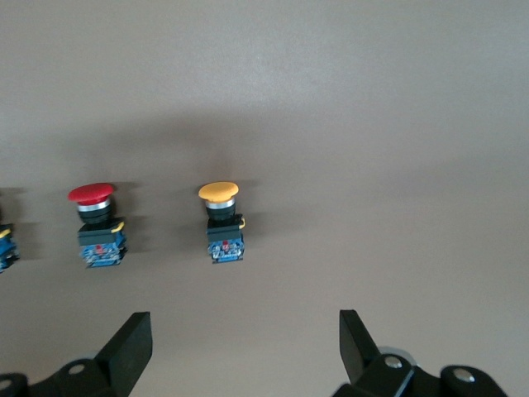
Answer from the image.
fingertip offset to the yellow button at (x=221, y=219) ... 3 centimetres left, 2 centimetres up and 16 centimetres forward
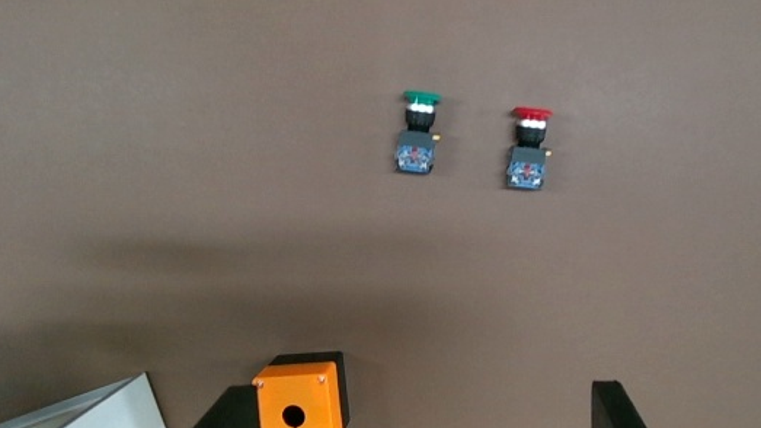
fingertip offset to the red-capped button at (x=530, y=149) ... 8 centimetres right, 5 centimetres up and 38 centimetres forward
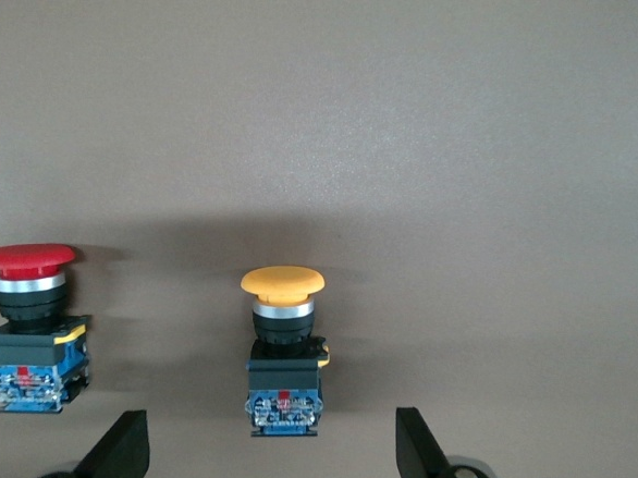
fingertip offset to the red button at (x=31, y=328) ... 12 centimetres left, 2 centimetres up and 4 centimetres forward
